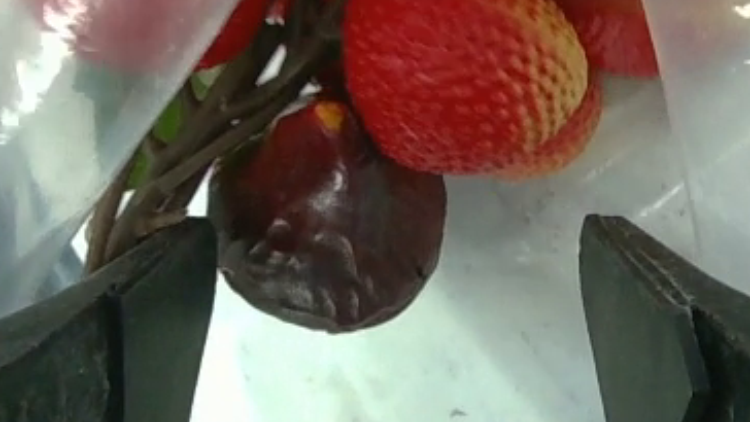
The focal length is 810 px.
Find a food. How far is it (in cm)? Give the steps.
Location: (332, 229)
Edges: (232, 154), (417, 296)
Size in the image = √((417 − 232)² + (296 − 154)²) = 233 px
Real size ≈ 4.2 cm
Distance from the camera = focal length × real size / size in the image = 810 × 4.2 / 233 = 14.6 cm
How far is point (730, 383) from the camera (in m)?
0.080
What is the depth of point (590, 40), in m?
0.155
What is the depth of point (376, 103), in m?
0.132
